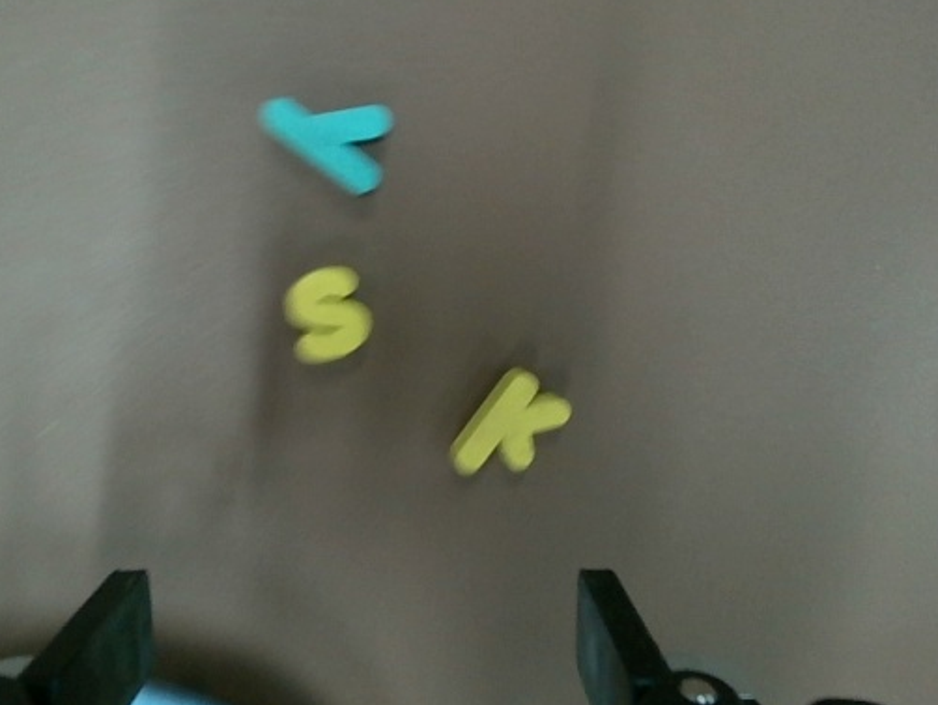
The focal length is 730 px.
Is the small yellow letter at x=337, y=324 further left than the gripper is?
Yes
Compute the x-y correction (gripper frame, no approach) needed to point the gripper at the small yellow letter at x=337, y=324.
Left 0.010 m, then up 0.056 m
